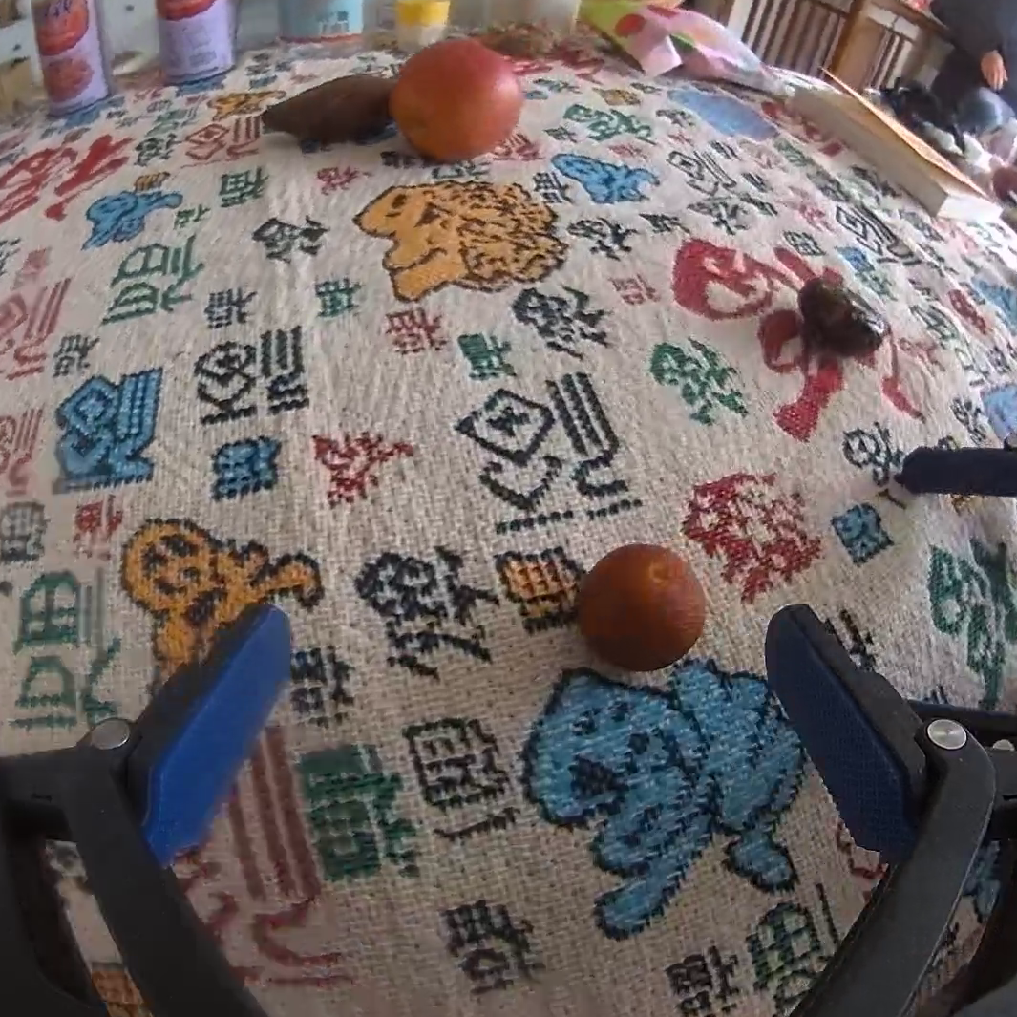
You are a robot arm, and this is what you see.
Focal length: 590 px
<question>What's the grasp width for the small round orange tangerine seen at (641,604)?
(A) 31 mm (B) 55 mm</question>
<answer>A</answer>
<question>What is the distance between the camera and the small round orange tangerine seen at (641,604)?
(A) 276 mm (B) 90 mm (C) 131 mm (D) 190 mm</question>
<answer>C</answer>
